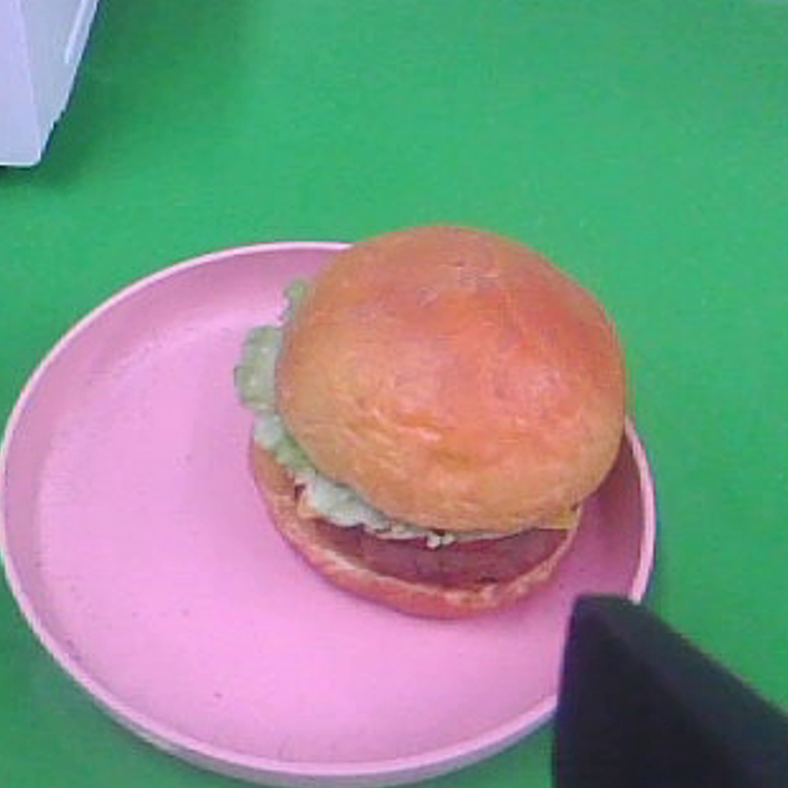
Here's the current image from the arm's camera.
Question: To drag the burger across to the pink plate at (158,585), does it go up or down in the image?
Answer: down

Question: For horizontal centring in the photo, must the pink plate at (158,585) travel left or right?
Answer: right

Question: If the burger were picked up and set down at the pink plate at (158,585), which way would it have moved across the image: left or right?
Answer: left

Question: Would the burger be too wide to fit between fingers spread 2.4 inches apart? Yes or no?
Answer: yes

